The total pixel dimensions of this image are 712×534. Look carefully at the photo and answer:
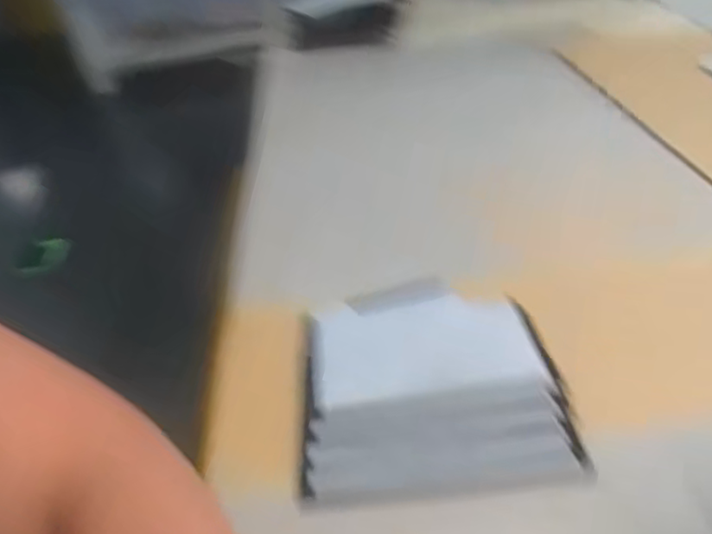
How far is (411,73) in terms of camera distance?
1.169 metres

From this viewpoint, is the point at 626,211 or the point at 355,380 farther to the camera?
the point at 626,211

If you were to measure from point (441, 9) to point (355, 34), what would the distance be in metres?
0.191

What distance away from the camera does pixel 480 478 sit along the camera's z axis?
0.399m

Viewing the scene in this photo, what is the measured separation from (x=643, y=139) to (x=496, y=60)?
1.233 ft

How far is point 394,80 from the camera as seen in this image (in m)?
1.200

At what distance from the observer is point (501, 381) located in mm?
453

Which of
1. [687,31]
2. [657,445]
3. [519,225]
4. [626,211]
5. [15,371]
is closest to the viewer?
[15,371]

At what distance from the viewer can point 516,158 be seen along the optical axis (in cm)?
109.8

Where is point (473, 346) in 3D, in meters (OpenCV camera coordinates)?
(0.085, 0.057, 0.491)

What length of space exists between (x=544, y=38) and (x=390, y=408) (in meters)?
0.820

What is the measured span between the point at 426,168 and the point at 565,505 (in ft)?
3.080

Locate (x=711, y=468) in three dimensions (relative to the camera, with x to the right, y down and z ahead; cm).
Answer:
(19.7, 11.2, 37.7)

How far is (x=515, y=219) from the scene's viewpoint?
110.7 cm

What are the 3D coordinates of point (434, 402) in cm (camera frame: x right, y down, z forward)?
(5.2, 9.0, 44.9)

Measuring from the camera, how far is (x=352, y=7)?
3.871ft

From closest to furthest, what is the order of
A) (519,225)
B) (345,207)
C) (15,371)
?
1. (15,371)
2. (519,225)
3. (345,207)

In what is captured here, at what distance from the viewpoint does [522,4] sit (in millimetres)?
1259

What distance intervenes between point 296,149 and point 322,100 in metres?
0.121

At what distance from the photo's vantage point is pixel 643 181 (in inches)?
31.51

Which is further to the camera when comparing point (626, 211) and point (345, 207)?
point (345, 207)

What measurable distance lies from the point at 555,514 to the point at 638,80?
0.781m

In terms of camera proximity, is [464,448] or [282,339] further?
[282,339]
